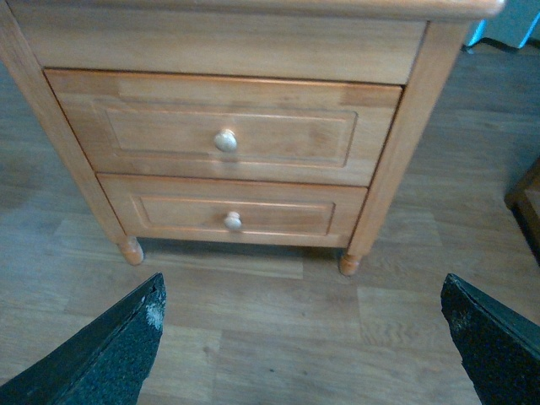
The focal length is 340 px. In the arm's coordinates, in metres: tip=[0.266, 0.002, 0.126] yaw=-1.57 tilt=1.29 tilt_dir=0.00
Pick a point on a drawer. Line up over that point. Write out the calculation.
Drawer: pixel (224, 140)
Where the gripper would land: below the image
Offset right in the image ≈ -0.060 m
Offset up in the image ≈ 0.262 m
Image right, in the arm's axes = (cos(yaw), sin(yaw)) = (cos(-1.57), sin(-1.57)) = (0.001, -1.000)
Image up, in the arm's axes = (-sin(yaw), cos(yaw)) = (1.000, 0.001)
Move = offset right × image right + offset up × image up = -0.060 × (0.001, -1.000) + 0.262 × (1.000, 0.001) = (0.262, 0.060) m
Goal = tip + move = (0.266, 0.002) + (0.262, 0.060) = (0.528, 0.062) m
Length of the move = √(0.262² + 0.060²) = 0.269 m
Lined up before the move (within 0.02 m)? 0.269 ≥ 0.02, so no
